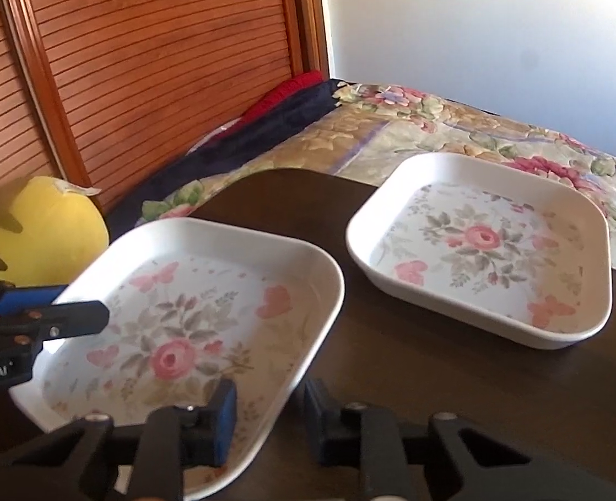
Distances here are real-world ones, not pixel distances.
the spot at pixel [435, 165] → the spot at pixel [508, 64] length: 166.8 cm
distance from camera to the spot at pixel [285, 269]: 21.6 cm
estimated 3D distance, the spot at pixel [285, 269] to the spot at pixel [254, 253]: 2.1 cm
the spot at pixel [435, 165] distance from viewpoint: 28.2 cm
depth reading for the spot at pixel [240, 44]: 87.7 cm
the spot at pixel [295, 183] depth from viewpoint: 30.6 cm
